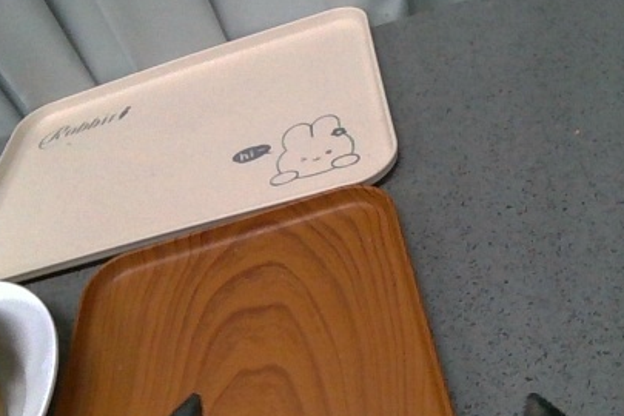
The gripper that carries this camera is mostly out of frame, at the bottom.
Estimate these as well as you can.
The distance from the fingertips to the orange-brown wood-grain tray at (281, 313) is 26.4 cm.
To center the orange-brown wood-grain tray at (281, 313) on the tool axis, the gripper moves 2.1 cm left and 13.5 cm down.
